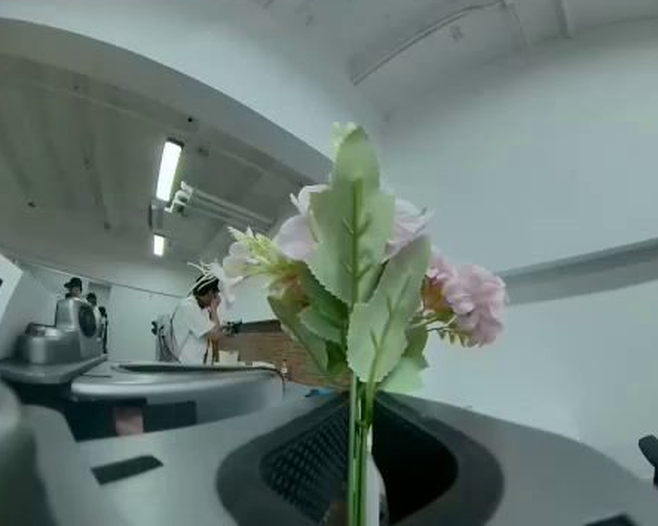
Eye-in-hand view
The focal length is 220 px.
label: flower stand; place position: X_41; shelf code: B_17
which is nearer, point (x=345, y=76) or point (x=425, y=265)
Point (x=425, y=265).
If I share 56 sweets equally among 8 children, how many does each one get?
7 sweets each
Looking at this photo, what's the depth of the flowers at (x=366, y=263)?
10.1 centimeters.
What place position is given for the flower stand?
The place position is X_41.
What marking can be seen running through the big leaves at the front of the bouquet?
The leaves have raised veins branching out from a central line.
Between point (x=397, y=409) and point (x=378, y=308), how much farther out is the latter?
2.1 centimeters.
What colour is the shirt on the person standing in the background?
The person is wearing a white shirt.
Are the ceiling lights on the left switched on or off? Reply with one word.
On
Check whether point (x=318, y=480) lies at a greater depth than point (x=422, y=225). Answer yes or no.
No.
